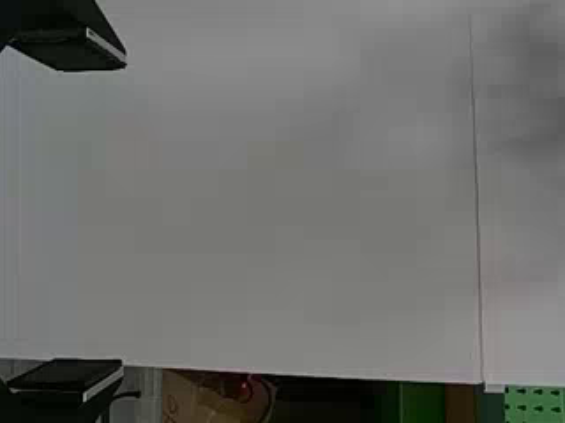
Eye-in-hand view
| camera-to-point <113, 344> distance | 17.6 inches |
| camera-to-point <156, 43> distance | 18.9 inches |
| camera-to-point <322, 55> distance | 17.3 inches |
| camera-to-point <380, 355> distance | 15.3 inches |
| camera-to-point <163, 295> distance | 17.4 inches |
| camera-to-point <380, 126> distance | 16.4 inches |
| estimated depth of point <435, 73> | 16.2 inches |
